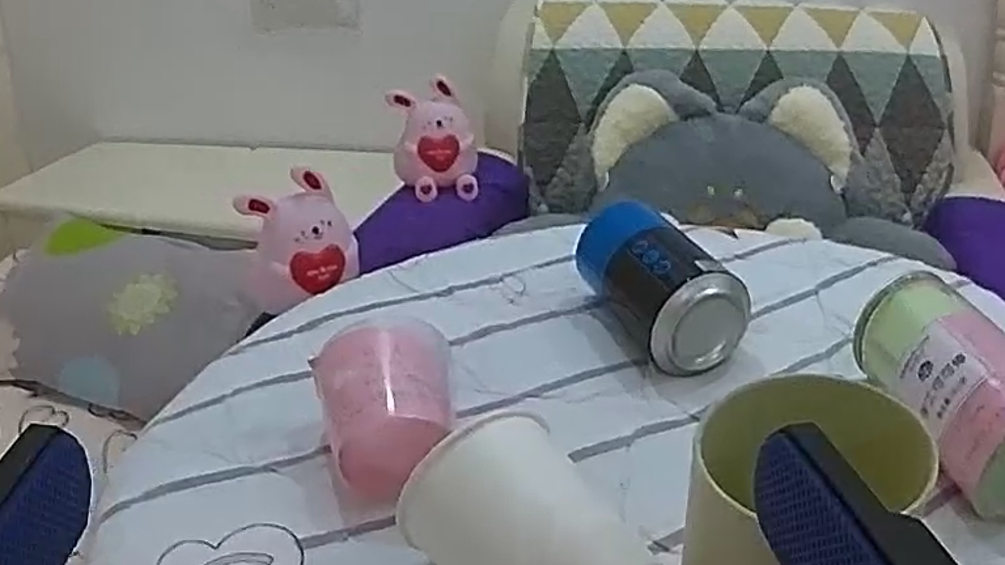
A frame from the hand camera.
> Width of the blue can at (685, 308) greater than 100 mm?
no
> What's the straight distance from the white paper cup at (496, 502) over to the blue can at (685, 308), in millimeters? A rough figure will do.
186 mm
